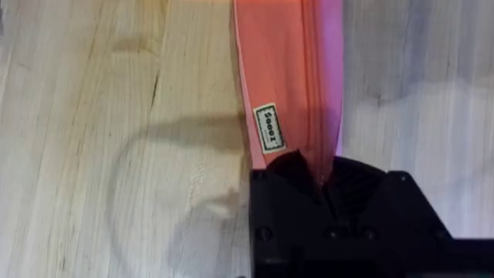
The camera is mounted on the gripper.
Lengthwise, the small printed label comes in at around 3 centimetres.
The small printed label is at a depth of 21 centimetres.
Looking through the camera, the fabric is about 19 centimetres away.
